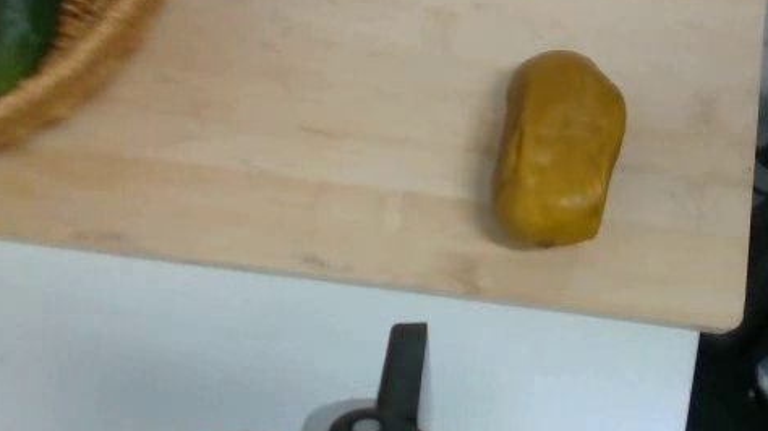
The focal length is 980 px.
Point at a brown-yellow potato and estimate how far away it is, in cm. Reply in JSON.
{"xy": [567, 110], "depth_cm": 43.7}
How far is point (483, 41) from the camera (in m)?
0.492
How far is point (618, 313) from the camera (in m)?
0.466
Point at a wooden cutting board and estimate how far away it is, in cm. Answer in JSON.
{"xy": [300, 122], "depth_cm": 47.4}
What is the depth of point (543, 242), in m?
0.441
